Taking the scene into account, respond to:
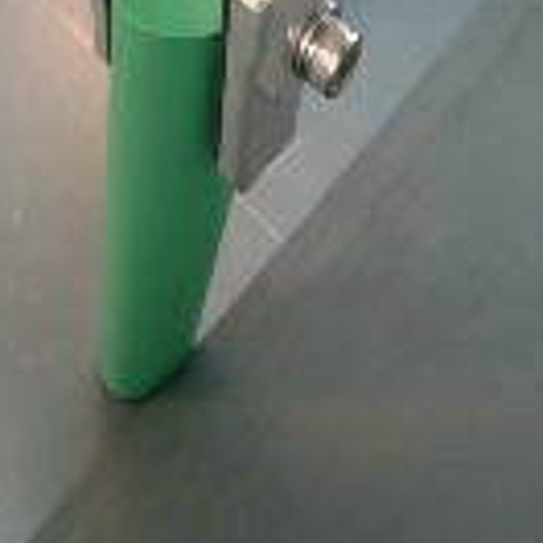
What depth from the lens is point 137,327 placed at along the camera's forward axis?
0.199 meters

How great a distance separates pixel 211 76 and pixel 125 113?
2.2 centimetres

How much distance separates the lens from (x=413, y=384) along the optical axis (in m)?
0.178

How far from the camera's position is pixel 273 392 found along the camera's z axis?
0.672 ft

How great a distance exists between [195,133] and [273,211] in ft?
0.504

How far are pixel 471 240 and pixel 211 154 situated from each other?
9.9 cm

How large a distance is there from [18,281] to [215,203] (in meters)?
0.129

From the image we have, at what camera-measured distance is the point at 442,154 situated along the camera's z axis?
26.3 centimetres

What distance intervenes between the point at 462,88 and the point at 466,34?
0.197 ft

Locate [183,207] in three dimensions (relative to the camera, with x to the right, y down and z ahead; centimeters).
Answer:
(-2.2, -1.2, 15.7)

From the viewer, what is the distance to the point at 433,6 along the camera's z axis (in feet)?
1.204

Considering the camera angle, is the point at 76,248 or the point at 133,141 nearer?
the point at 133,141

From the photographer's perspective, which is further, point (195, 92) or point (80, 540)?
point (80, 540)

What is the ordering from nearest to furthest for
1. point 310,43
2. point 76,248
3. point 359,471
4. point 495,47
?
point 310,43 → point 359,471 → point 76,248 → point 495,47

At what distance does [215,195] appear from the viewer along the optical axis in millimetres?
160

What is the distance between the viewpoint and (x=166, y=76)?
12.7 centimetres

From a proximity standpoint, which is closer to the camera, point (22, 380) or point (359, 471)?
point (359, 471)

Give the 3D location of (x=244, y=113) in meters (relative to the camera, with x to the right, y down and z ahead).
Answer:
(-0.005, -0.024, 0.127)

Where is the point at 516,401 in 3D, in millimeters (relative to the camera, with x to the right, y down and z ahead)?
(54, 22, 159)

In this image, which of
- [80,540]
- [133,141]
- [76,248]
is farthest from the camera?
[76,248]

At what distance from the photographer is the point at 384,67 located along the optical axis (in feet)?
1.118

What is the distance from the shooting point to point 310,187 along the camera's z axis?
0.301 m

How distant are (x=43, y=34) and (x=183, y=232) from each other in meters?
0.189
